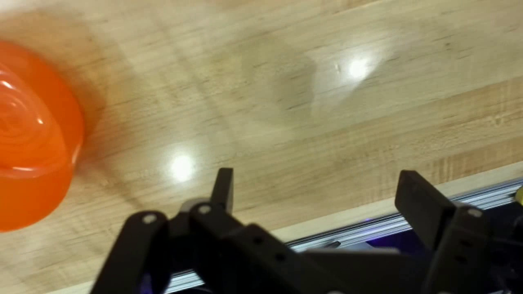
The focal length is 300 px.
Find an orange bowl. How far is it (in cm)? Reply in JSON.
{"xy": [34, 134], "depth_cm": 19.0}
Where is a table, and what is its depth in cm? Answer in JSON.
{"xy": [261, 106], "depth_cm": 20.5}
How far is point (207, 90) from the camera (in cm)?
19.6
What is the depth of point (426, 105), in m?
0.217
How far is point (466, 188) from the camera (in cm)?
25.9
